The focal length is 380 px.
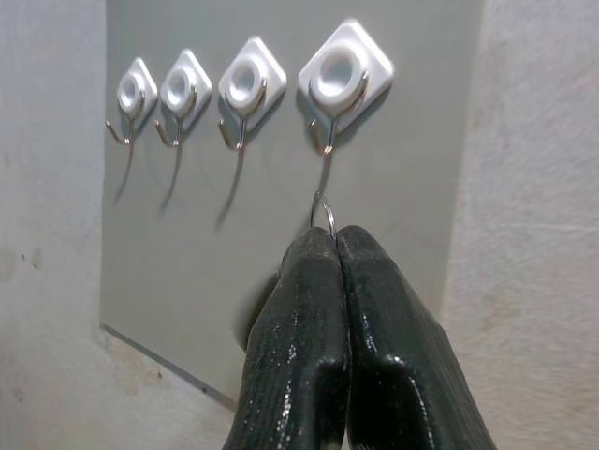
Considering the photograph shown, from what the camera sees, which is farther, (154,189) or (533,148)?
(154,189)

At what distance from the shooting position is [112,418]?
0.314 metres

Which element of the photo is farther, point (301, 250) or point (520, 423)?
point (520, 423)

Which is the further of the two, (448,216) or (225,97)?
(225,97)

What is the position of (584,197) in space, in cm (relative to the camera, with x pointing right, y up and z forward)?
(9.6, 0.8, 12.6)

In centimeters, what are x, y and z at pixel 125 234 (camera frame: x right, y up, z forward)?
(-13.4, -1.0, 29.1)

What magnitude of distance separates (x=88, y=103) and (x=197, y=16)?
14.8 cm

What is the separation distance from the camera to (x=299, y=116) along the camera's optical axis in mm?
191

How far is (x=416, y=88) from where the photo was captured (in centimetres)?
15.6

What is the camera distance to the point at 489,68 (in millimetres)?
141

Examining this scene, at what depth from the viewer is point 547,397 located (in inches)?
5.39

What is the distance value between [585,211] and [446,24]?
86mm

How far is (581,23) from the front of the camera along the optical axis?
0.125 m

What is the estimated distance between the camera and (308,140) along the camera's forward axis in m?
0.189

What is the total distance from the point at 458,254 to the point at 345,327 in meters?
0.105

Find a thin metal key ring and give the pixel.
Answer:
[323,211]

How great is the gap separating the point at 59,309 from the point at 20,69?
0.820ft

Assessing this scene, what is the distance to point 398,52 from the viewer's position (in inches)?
6.23
